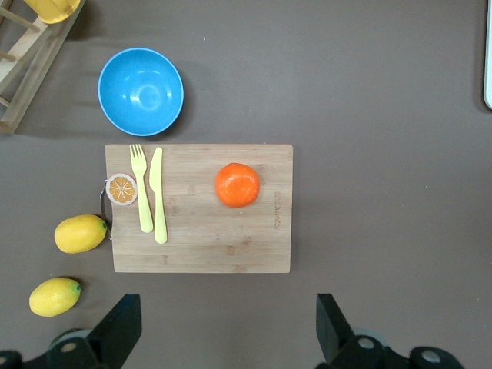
In this picture, how far from the camera is the orange slice at x=120, y=184? [cm]
52.5 cm.
How far must you still advance to be level with the blue bowl at x=141, y=91? [cm]
35.9 cm.
Is the gripper more to the left than the blue bowl at x=141, y=91 is? Write 1 for yes and 0 for no.
0
Quick one: lateral offset from the jaws to the orange slice at x=120, y=184? [cm]
Left by 21.7 cm.
Using the camera on the wrist, should the hand be nudged up or down to point right at the orange slice at x=120, y=184?
Up.
